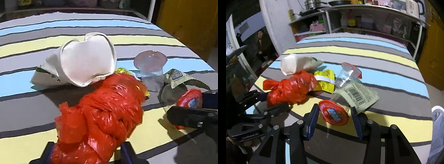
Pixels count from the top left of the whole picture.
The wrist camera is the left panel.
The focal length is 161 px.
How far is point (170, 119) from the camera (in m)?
0.148
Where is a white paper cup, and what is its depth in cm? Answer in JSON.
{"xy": [89, 63], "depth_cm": 12.4}
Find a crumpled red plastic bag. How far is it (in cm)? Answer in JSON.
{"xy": [94, 132], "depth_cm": 10.5}
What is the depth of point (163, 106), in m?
0.183
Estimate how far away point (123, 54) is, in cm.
26.5
